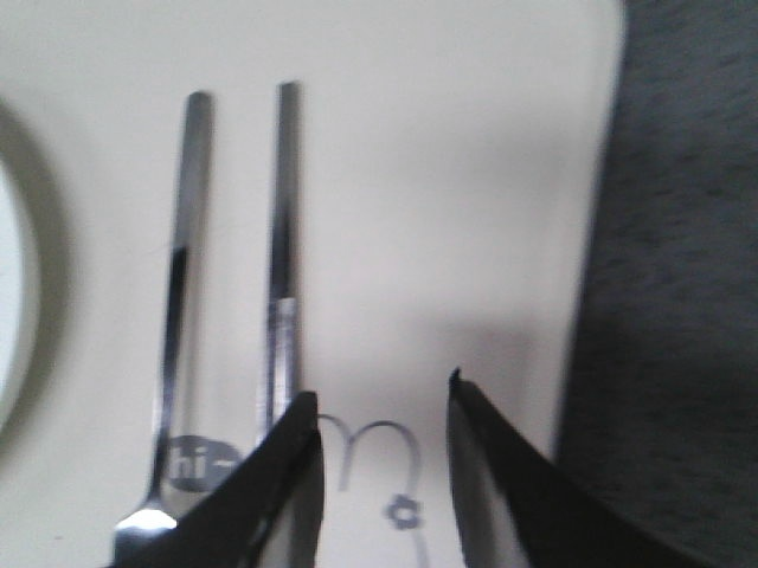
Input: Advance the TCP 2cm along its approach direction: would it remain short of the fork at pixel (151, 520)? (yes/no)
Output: yes
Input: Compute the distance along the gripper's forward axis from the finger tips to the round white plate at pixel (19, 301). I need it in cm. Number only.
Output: 7.4
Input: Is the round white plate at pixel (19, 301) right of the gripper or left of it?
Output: left
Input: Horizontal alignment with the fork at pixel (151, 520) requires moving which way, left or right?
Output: left
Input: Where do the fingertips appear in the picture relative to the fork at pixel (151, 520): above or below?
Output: above
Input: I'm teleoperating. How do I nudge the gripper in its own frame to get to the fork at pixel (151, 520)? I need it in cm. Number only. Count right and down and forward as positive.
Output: (-7.8, 7.6, 5.6)
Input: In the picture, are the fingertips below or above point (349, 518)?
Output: above
